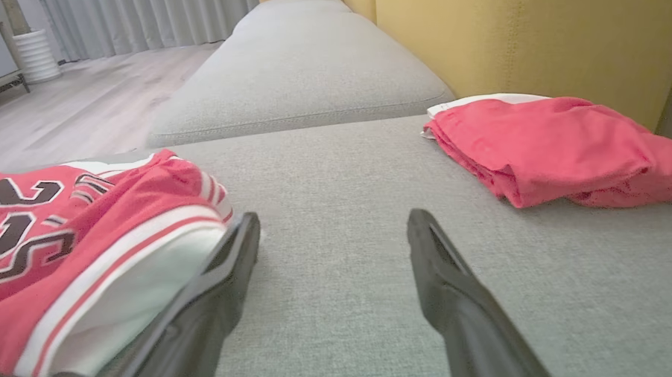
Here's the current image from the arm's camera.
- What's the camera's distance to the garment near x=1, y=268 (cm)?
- From where the picture was taken, the garment near x=1, y=268 is about 17.6 centimetres away.
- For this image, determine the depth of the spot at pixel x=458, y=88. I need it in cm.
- The distance from the camera to the spot at pixel x=458, y=88 is 67.8 centimetres.
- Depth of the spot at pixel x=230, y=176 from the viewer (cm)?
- In camera coordinates, the spot at pixel x=230, y=176 has a depth of 32.9 centimetres.
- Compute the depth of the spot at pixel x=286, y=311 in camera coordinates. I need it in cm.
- The spot at pixel x=286, y=311 sits 20.1 centimetres from the camera.
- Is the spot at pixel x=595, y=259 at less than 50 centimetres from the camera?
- Yes
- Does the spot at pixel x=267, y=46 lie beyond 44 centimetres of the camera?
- Yes
